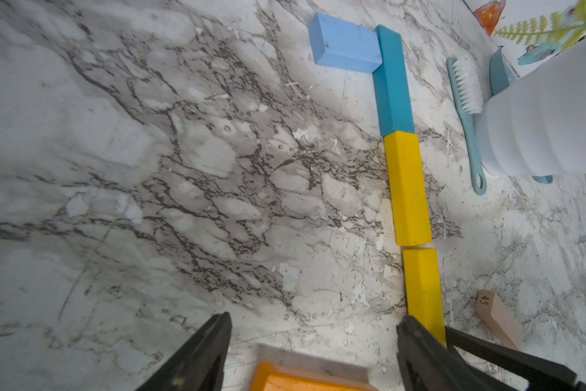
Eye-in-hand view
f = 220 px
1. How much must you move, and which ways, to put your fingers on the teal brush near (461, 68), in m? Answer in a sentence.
It's 0.181 meters to the right, 0.100 meters up and 0.239 meters forward.
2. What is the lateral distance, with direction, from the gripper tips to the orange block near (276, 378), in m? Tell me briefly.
About 0.018 meters to the left, I think.
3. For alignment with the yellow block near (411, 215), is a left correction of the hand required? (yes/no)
no
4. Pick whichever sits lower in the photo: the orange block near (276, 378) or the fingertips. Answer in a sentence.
The orange block near (276, 378) is lower in the photo.
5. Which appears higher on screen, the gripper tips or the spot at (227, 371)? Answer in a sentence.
The gripper tips are higher in the image.
